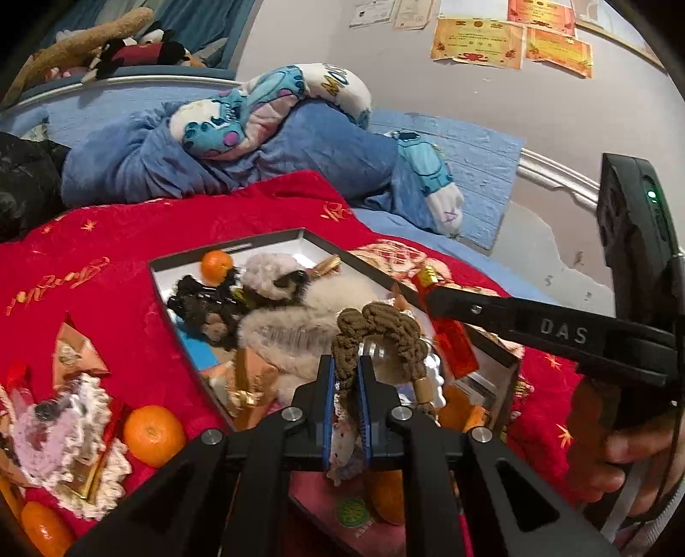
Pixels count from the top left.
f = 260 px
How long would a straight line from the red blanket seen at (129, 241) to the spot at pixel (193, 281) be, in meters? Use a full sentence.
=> The distance separating the red blanket seen at (129, 241) and the spot at pixel (193, 281) is roughly 0.223 m.
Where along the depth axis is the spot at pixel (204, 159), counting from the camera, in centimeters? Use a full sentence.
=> The distance between the lens and the spot at pixel (204, 159) is 50.4 cm.
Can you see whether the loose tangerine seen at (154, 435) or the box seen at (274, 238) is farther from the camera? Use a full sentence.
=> Between the loose tangerine seen at (154, 435) and the box seen at (274, 238), the one lying at greater depth is the box.
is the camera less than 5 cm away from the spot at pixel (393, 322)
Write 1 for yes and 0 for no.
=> 0
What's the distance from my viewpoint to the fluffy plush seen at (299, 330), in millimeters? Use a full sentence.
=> Measured from the camera, the fluffy plush seen at (299, 330) is 159 mm away.
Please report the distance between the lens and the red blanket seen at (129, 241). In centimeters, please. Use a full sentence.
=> Looking through the camera, the red blanket seen at (129, 241) is about 29.7 cm away.
